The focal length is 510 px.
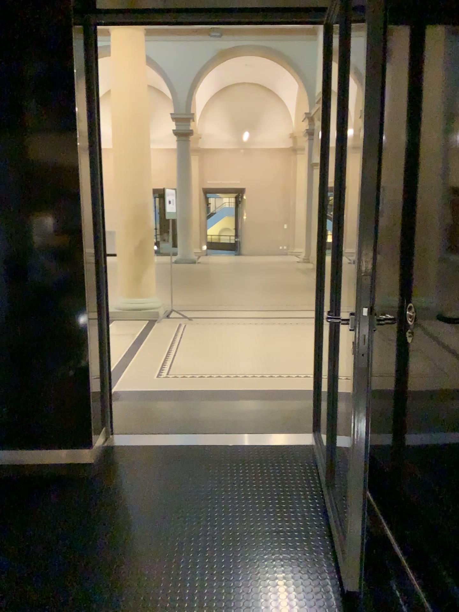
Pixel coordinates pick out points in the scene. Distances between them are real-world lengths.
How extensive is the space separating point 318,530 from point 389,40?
7.07ft

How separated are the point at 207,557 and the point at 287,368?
2.52 metres

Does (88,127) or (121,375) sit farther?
(121,375)

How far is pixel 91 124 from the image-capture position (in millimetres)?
2992

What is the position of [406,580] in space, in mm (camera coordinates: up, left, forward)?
(-1114, -704, 2012)

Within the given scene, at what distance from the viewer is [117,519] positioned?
2.46 m

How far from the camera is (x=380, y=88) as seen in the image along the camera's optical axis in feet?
6.79

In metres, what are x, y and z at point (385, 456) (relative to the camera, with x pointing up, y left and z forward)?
(-0.83, -0.83, 2.69)

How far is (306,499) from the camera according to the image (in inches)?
102

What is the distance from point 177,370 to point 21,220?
2.23m

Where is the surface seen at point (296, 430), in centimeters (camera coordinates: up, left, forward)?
(-87, -45, 339)

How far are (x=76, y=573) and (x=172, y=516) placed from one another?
519 millimetres

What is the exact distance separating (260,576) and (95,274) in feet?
6.32

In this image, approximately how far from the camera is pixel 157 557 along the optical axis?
87.2 inches

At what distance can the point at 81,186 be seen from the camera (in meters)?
2.97

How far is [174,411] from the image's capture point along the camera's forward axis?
147 inches

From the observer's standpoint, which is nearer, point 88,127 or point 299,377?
point 88,127

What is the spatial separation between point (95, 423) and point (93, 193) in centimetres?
137

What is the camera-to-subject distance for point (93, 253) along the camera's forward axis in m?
3.12

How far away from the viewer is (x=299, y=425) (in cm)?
346
